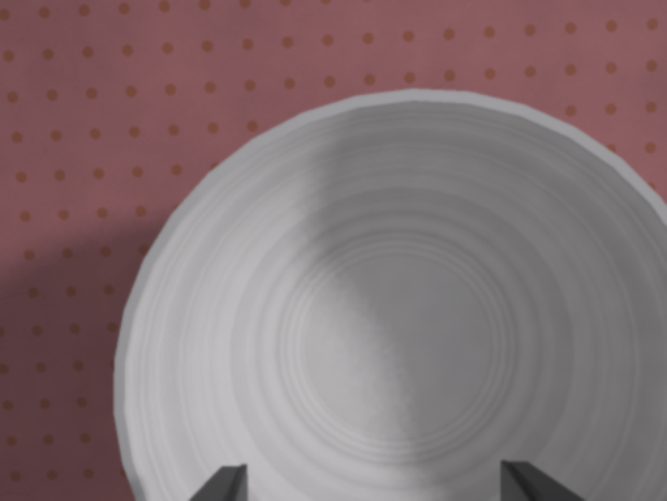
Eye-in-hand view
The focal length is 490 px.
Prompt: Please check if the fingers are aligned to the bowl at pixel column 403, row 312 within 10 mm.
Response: no

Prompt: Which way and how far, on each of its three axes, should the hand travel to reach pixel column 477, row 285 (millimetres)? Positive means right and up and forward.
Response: (44, 42, 67)

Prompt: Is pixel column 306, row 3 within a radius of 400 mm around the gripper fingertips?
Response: yes

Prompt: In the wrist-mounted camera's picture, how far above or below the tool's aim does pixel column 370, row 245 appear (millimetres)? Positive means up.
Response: 57

